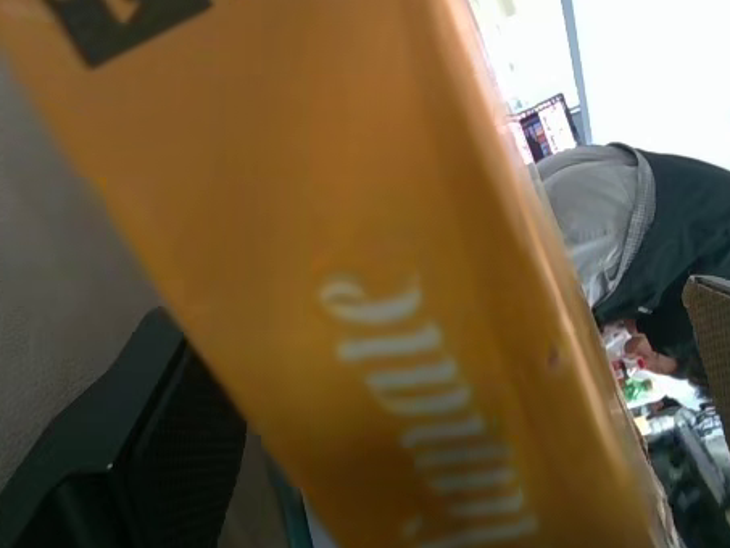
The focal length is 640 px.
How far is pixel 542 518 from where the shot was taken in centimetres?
6.2

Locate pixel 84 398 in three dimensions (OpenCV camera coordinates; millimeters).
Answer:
(-30, 13, 69)

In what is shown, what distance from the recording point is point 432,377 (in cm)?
5.8

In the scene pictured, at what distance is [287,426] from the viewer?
0.061 meters

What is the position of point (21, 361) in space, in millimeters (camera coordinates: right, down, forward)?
(-47, 12, 91)

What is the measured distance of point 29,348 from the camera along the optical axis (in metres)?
0.094

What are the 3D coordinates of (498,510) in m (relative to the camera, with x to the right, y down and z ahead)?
(0.013, 0.023, 0.063)

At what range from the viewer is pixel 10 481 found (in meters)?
0.062

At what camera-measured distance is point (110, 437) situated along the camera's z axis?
0.064 metres

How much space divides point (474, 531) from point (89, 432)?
4.0 centimetres

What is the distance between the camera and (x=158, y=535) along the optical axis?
6.8 cm

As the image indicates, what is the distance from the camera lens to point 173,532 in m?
0.070

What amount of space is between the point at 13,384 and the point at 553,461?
0.071 meters

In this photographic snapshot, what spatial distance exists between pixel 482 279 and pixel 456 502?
24mm

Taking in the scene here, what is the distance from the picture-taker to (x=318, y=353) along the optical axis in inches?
2.30
